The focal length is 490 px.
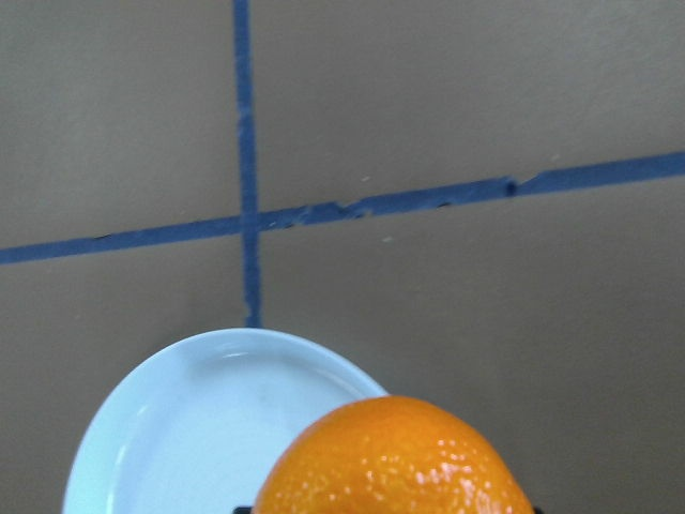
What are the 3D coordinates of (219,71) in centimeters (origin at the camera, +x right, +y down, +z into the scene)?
(-6.9, -10.3, 27.6)

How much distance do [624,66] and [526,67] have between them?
40 mm

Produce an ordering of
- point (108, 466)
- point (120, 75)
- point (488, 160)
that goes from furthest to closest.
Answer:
point (120, 75) → point (108, 466) → point (488, 160)

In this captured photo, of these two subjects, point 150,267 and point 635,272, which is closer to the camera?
point 635,272

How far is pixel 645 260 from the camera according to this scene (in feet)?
0.645

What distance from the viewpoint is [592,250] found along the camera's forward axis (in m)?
0.203

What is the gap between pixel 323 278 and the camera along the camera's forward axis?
237mm

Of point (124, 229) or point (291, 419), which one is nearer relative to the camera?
point (291, 419)

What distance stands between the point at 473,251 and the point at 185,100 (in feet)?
0.595

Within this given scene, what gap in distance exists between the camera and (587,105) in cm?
21.3

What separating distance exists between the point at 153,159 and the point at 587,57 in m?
0.226

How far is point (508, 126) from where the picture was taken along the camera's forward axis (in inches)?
8.72

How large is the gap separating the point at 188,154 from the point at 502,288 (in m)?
0.180

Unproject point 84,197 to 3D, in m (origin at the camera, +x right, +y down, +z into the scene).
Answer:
(-0.154, -0.034, 0.293)

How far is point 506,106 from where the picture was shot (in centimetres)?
22.3

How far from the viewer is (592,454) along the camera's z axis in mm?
192

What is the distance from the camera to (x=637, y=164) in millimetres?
203

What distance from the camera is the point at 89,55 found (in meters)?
0.310

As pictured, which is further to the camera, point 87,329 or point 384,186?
point 87,329

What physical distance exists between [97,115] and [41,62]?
6.8cm

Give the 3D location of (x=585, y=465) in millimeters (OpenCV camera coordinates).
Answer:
(94, 82, 192)

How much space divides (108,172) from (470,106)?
20.7cm

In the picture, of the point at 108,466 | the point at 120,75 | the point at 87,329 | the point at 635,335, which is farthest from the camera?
the point at 120,75
